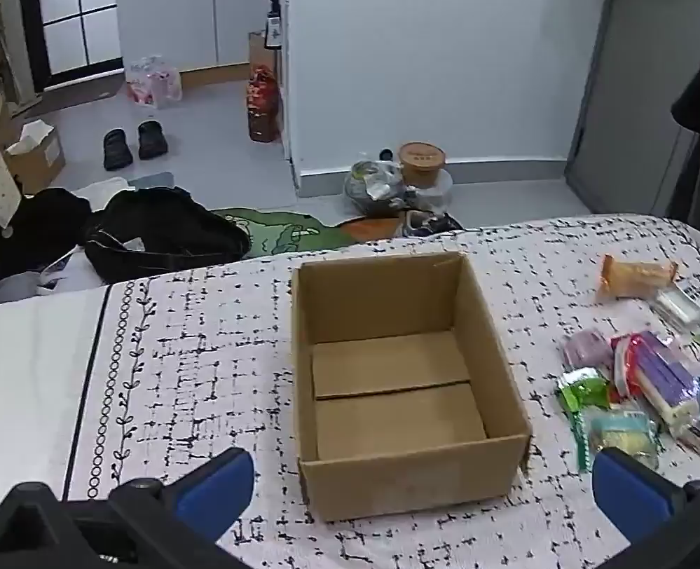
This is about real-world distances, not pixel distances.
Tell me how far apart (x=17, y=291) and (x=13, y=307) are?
71.7 cm

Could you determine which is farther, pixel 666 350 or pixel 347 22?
pixel 347 22

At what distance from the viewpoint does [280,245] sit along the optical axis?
1.412 m

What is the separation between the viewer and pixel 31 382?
48.8 centimetres

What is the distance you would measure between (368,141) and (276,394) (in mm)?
1242

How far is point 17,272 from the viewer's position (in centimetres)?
124.2

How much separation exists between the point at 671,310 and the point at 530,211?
3.650ft

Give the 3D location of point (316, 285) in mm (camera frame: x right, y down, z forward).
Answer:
(-31, 1, 475)

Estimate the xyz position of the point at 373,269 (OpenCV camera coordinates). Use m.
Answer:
(0.021, -0.014, 0.469)

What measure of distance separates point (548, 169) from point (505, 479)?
1568 mm

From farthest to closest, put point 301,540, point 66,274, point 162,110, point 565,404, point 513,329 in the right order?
point 162,110 > point 66,274 > point 513,329 > point 565,404 > point 301,540

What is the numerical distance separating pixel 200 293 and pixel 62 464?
9.64 inches

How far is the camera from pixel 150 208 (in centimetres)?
116.9

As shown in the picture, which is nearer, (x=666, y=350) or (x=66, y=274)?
(x=666, y=350)

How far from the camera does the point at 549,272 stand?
586 mm

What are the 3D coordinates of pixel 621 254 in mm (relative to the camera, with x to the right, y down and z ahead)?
(347, -44, 606)

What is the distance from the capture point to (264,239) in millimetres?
1435

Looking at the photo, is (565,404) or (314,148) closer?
(565,404)

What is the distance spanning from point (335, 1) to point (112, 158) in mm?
1012

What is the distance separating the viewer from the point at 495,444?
313mm

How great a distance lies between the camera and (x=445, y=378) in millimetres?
473

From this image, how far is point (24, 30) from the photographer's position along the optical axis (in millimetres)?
2364

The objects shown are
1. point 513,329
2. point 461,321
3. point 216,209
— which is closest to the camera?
point 461,321
